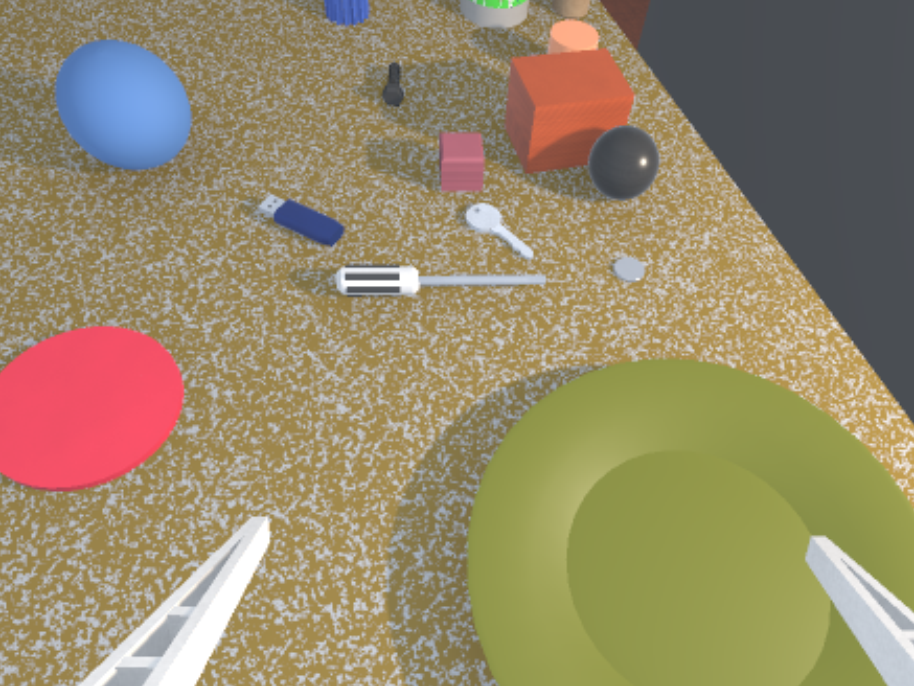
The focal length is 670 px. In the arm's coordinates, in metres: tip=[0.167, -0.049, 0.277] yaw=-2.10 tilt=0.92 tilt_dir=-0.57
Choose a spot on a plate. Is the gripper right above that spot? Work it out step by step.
Plate: pixel (697, 603)
Going straight down, the gripper lands at: (482, 681)
Gap right in the image ≈ 0.092 m
Gap up in the image ≈ 0.034 m
Image right, in the arm's axes = (cos(yaw), sin(yaw)) = (cos(-2.10), sin(-2.10)) = (-0.505, -0.863)
Image up, in the arm's axes = (-sin(yaw), cos(yaw)) = (0.863, -0.505)
Move = gap right · image right + gap up · image up = 0.092 · (-0.505, -0.863) + 0.034 · (0.863, -0.505) = (-0.017, -0.097) m
Goal = tip + move = (0.167, -0.049) + (-0.017, -0.097) = (0.150, -0.146) m
Distance to move = √((-0.017)² + (-0.097)²) = 0.098 m
Lined up (within 0.02 m)? 0.098 ≥ 0.02, so no
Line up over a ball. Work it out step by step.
Ball: pixel (624, 162)
Going straight down, the gripper lands at: (482, 681)
Gap right in the image ≈ 0.070 m
Gap up in the image ≈ 0.278 m
Image right, in the arm's axes = (cos(yaw), sin(yaw)) = (cos(-2.10), sin(-2.10)) = (-0.505, -0.863)
Image up, in the arm's axes = (-sin(yaw), cos(yaw)) = (0.863, -0.505)
Move = gap right · image right + gap up · image up = 0.070 · (-0.505, -0.863) + 0.278 · (0.863, -0.505) = (0.205, -0.201) m
Goal = tip + move = (0.167, -0.049) + (0.205, -0.201) = (0.372, -0.250) m
Distance to move = √(0.205² + (-0.201)²) = 0.287 m
Lined up before moving (within 0.02 m)? 0.287 ≥ 0.02, so no
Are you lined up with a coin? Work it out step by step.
Coin: pixel (628, 268)
Going straight down, the gripper lands at: (482, 681)
Gap right in the image ≈ 0.077 m
Gap up in the image ≈ 0.227 m
Image right, in the arm's axes = (cos(yaw), sin(yaw)) = (cos(-2.10), sin(-2.10)) = (-0.505, -0.863)
Image up, in the arm's axes = (-sin(yaw), cos(yaw)) = (0.863, -0.505)
Move = gap right · image right + gap up · image up = 0.077 · (-0.505, -0.863) + 0.227 · (0.863, -0.505) = (0.157, -0.181) m
Goal = tip + move = (0.167, -0.049) + (0.157, -0.181) = (0.324, -0.230) m
Distance to move = √(0.157² + (-0.181)²) = 0.240 m
Lined up (within 0.02 m)? 0.240 ≥ 0.02, so no
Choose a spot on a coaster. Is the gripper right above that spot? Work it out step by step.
Coaster: pixel (80, 408)
Going straight down, the gripper lands at: (482, 681)
Gap right in the image ≈ -0.193 m
Gap up in the image ≈ 0.113 m
Image right, in the arm's axes = (cos(yaw), sin(yaw)) = (cos(-2.10), sin(-2.10)) = (-0.505, -0.863)
Image up, in the arm's axes = (-sin(yaw), cos(yaw)) = (0.863, -0.505)
Move = gap right · image right + gap up · image up = -0.193 · (-0.505, -0.863) + 0.113 · (0.863, -0.505) = (0.195, 0.109) m
Goal = tip + move = (0.167, -0.049) + (0.195, 0.109) = (0.362, 0.060) m
Distance to move = √(0.195² + 0.109²) = 0.223 m
Lined up (within 0.02 m)? 0.223 ≥ 0.02, so no
